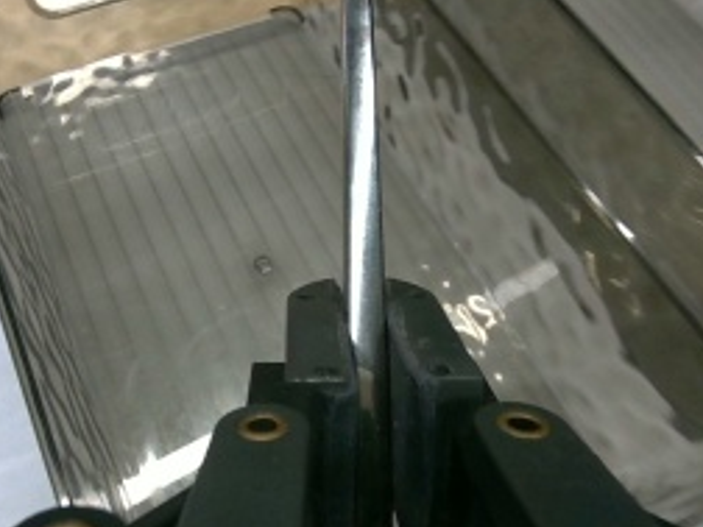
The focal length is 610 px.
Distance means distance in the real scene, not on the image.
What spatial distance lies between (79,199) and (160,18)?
0.316 ft

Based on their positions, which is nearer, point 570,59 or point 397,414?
point 397,414

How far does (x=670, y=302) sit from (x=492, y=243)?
0.073 m

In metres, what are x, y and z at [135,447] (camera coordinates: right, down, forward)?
(-0.073, 0.062, 0.195)

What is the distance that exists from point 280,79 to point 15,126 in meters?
0.118

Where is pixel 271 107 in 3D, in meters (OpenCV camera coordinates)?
(-0.036, -0.070, 0.270)

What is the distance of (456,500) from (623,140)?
0.165 metres

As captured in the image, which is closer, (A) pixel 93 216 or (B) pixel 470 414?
(B) pixel 470 414

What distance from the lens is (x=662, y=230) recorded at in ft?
0.664

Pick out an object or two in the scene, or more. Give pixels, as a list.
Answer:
- rod [361,149]

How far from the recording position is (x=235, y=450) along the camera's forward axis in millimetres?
66

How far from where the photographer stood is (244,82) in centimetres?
27.6

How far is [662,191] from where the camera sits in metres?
0.198

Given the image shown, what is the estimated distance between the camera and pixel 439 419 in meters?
0.076

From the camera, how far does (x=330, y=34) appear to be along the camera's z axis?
0.956ft

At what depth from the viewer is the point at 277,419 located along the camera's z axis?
0.072 m

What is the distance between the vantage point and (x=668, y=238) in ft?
0.663

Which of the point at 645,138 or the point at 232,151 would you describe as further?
the point at 232,151
